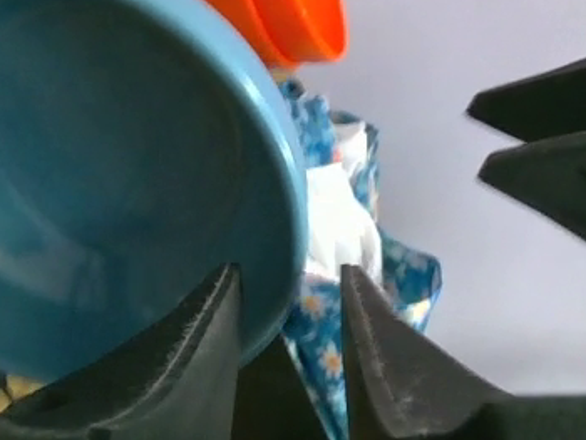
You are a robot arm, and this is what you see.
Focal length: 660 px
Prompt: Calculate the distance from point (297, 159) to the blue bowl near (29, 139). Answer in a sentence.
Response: My estimate is 7.4 cm.

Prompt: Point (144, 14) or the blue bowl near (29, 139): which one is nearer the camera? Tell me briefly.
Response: Going with point (144, 14).

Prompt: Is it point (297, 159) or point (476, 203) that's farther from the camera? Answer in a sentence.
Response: It's point (476, 203).

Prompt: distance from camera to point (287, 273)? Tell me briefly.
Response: Close to 14.6 cm.

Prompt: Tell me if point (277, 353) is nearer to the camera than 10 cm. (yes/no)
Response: no

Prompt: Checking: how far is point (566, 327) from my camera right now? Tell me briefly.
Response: Around 71.6 cm.

